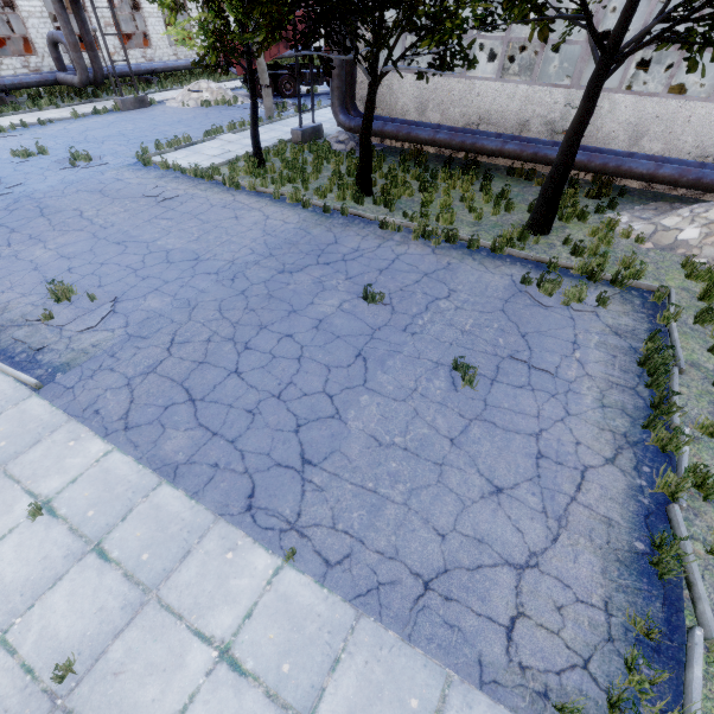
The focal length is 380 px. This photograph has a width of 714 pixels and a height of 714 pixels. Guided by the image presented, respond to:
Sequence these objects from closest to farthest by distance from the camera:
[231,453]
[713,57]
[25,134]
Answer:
1. [231,453]
2. [713,57]
3. [25,134]

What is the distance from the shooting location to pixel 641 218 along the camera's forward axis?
11939 mm

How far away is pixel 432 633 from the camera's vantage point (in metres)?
3.84

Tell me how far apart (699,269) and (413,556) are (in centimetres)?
1056

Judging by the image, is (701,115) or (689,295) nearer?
(689,295)

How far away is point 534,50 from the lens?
108 ft

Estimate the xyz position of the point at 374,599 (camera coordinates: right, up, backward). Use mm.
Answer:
(181, -2609, -4051)

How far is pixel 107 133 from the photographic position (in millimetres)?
17971

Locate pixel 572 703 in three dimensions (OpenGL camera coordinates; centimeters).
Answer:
(198, -320, -348)

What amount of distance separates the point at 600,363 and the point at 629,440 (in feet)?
5.68

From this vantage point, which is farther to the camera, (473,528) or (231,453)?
(231,453)

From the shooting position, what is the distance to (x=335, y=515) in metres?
4.72

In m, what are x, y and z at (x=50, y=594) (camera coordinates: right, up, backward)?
(-3.27, -2.53, -3.99)

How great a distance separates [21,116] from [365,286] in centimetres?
2387

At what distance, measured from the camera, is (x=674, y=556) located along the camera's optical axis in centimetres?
413

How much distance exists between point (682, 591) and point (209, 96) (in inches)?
1164

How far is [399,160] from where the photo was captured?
52.2 feet

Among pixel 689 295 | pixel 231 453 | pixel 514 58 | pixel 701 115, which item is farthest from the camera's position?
pixel 514 58

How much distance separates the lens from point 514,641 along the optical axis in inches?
150

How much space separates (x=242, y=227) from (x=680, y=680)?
11.8 meters

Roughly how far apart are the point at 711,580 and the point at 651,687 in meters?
1.52

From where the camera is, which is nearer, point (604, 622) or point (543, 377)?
point (604, 622)

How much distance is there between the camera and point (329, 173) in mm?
14448
